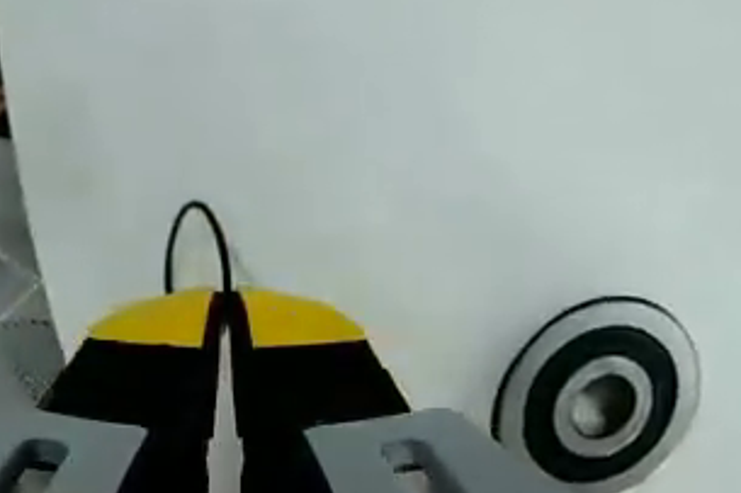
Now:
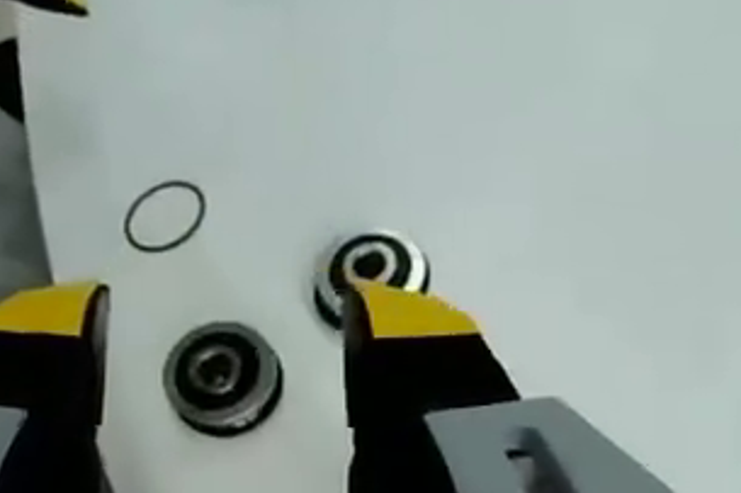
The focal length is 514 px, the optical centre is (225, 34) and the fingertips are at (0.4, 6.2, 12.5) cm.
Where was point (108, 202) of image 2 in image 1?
[119, 235]
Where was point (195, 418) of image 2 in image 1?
out of view
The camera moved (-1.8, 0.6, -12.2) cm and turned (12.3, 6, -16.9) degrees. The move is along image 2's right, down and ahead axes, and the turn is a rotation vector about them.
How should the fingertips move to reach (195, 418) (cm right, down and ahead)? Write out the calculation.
Same point in image 1: out of view, so can't triangulate
Depth by eye ≈ 14.1 cm
Right of the camera ≈ -1.0 cm
Down from the camera ≈ 13.3 cm
Offset = (right, down, depth) - fingertips = (-1.0, 13.3, 14.1) - (0.4, 6.2, 12.5) = (-1.4, 7.1, 1.6) cm
Between the fingers? no
